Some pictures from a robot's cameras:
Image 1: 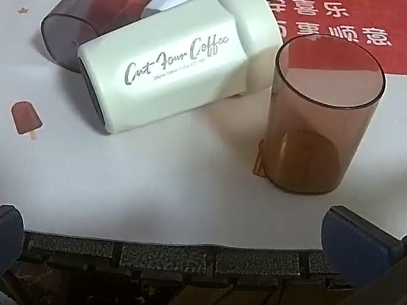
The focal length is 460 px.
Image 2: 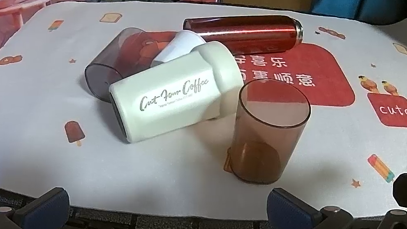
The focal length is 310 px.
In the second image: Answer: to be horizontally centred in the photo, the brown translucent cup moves left.
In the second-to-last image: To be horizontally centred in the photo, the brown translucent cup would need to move left.
